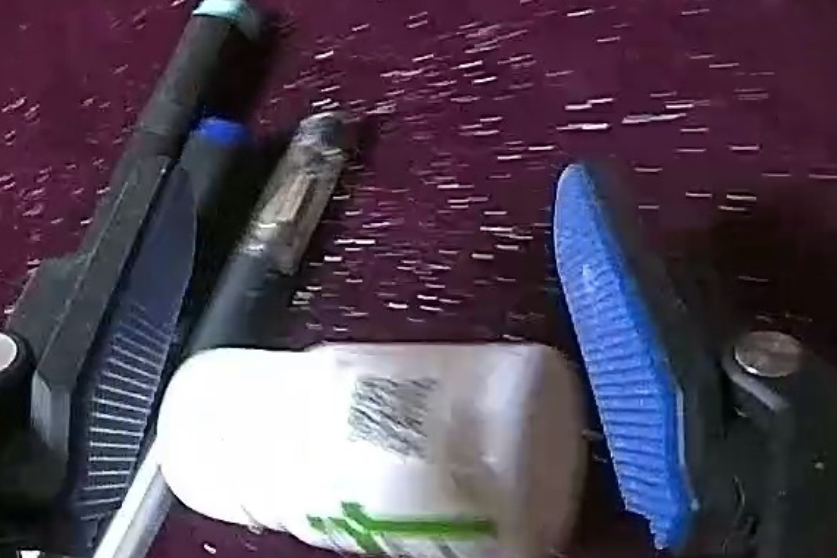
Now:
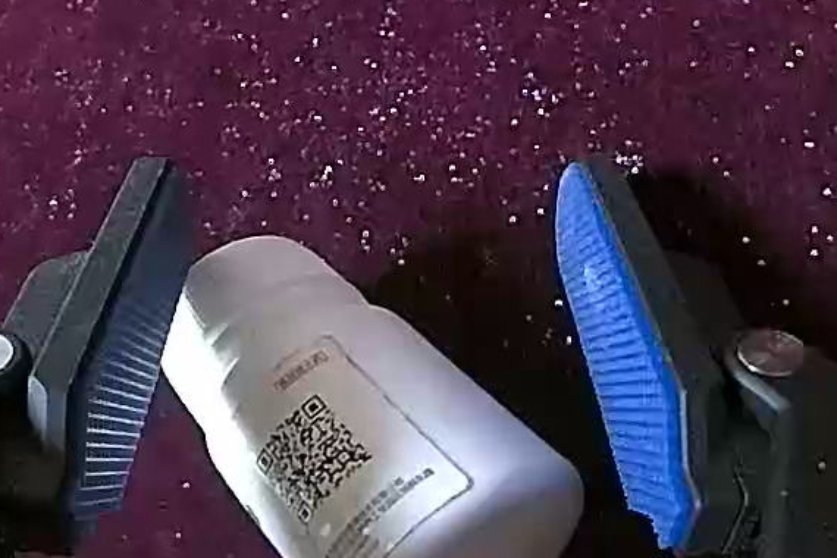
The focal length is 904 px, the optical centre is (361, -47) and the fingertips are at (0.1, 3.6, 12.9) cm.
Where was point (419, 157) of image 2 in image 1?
[391, 287]
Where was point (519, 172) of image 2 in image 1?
[487, 296]
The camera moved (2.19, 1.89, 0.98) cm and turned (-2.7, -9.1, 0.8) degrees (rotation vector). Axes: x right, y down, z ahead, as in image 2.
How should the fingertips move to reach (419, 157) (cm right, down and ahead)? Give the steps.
Match in image 1: (391, 287)
Lens distortion: small
With the camera's turn undone = (391, 287) rotated by (2.7, 9.1, -0.8) degrees = (539, 243)
Disparity in x = 539 - 419 = 120 px
Pixels from centre = 539 - 361 = 178 px
Depth = (focal length × move right - pixels from centre × move ahead) / disparity = (904 × 2.19 - 178 × 0.98) / 120 = (1979.76 - 174.44) / 120 = 1805.32 / 120 = 15.0 cm
Right of the camera = (x - centre x) × depth / focal length = (419 - 361) × 15.0 / 904 = 1.0 cm
Down from the camera = (y - centre y) × depth / focal length = (157 - (-47)) × 15.0 / 904 = 3.4 cm
Offset = (right, down, depth) - fingertips = (1.0, 3.4, 15.0) - (0.1, 3.6, 12.9) = (0.9, -0.2, 2.1) cm
Between the fingers? no
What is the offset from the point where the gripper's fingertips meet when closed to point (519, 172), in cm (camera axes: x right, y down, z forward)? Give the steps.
Match in image 1: (487, 296)
Lens distortion: large, but it mostly cancels out here
With the camera's turn undone = (487, 296) rotated by (2.7, 9.1, -0.8) degrees = (639, 256)
Disparity in x = 639 - 519 = 120 px
Pixels from centre = 639 - 361 = 278 px
Depth = (focal length × move right - pixels from centre × move ahead) / disparity = (904 × 2.19 - 278 × 0.98) / 120 = (1979.76 - 272.44) / 120 = 1707.32 / 120 = 14.2 cm
Right of the camera = (x - centre x) × depth / focal length = (519 - 361) × 14.2 / 904 = 2.5 cm
Down from the camera = (y - centre y) × depth / focal length = (172 - (-47)) × 14.2 / 904 = 3.4 cm
Offset = (right, down, depth) - fingertips = (2.5, 3.4, 14.2) - (0.1, 3.6, 12.9) = (2.4, -0.2, 1.3) cm
Between the fingers? maybe
